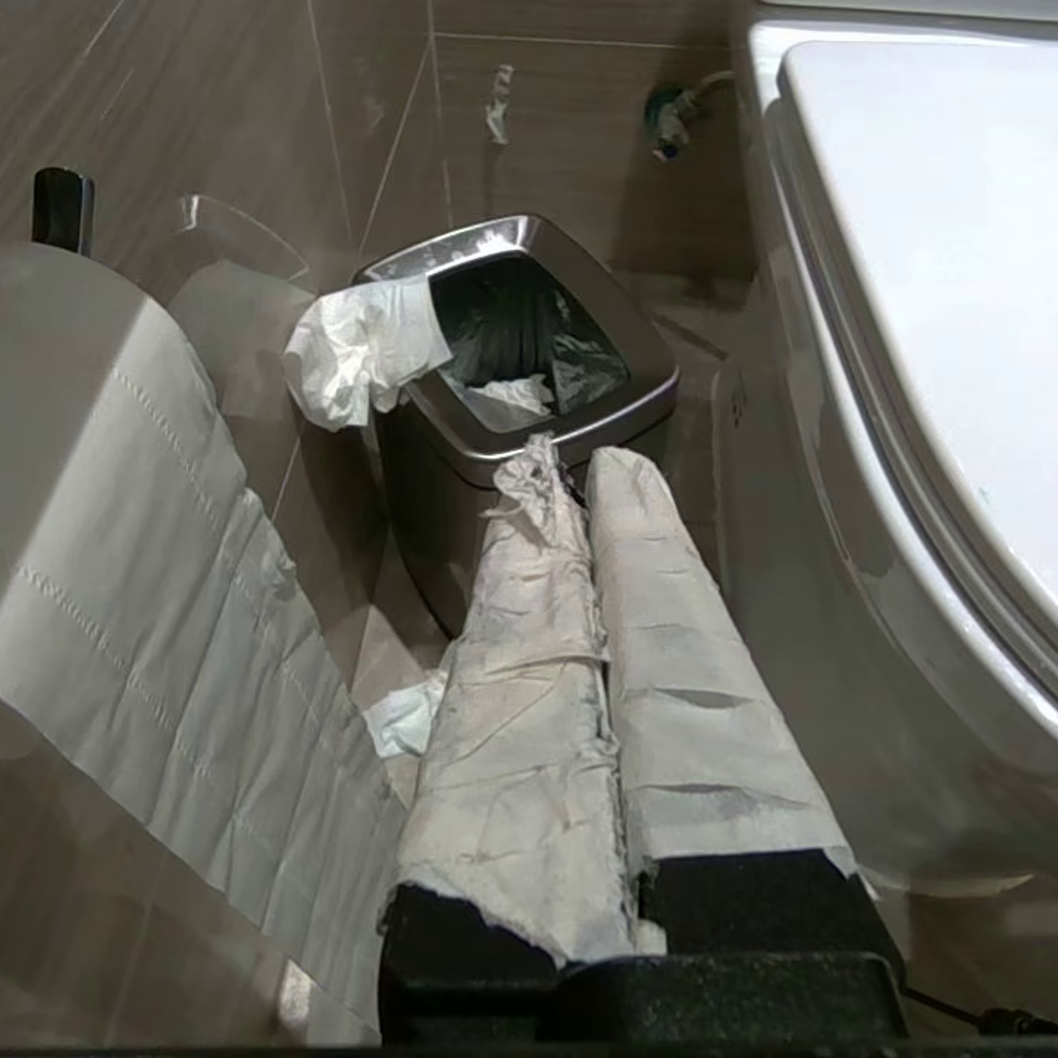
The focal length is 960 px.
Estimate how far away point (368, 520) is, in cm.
84.6
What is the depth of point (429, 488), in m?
0.669
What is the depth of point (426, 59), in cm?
94.0
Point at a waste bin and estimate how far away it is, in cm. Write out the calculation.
Location: (563, 369)
Endpoints: (383, 474), (613, 279)
Size in the image = √((613 - 383)² + (474 - 279)²) = 302 px
True size ≈ 22.1 cm
Distance = focal length · true size / size in the image = 960 · 22.1 / 302 = 70.3 cm
